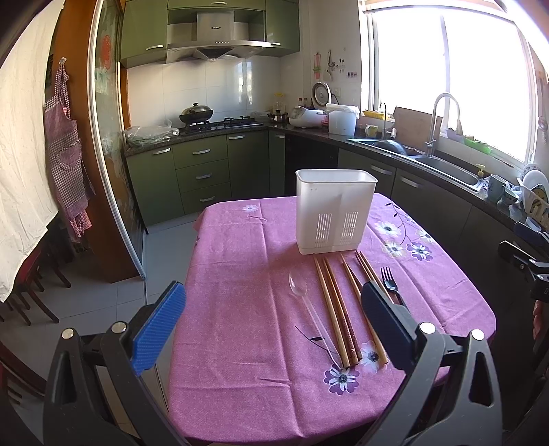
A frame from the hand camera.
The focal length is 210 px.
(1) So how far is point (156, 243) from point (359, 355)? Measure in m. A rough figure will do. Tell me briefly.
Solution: ~1.77 metres
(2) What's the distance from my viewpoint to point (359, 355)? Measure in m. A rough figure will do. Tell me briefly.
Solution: 0.23 metres.
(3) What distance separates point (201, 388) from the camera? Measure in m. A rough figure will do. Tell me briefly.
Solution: About 0.20 metres.
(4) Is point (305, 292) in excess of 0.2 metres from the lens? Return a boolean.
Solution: True
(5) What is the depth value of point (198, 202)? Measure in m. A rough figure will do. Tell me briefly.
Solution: Maybe 1.84 metres.
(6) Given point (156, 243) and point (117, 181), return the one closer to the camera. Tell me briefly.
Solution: It looks like point (117, 181) is nearer.
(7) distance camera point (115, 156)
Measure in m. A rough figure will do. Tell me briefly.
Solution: It's roughly 1.10 metres from the lens.
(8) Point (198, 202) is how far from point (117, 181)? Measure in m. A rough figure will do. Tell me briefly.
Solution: Close to 0.81 metres.
